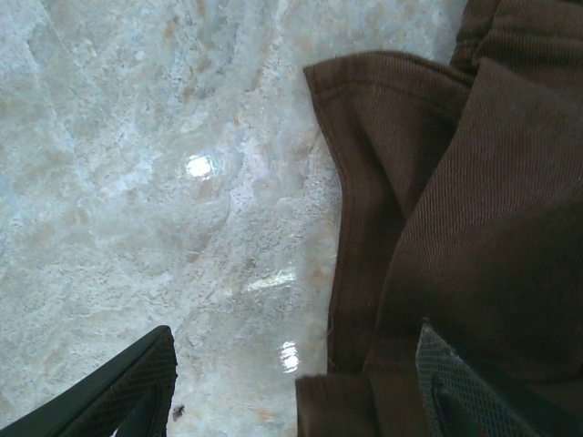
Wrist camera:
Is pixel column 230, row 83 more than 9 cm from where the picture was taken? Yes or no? yes
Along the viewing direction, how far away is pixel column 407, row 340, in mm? 180 mm
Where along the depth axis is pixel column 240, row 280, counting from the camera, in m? 0.212 m
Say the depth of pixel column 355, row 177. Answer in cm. 19.1 cm
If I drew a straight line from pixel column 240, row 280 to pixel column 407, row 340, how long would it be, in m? 0.098 m
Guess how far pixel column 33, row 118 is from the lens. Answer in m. 0.199 m
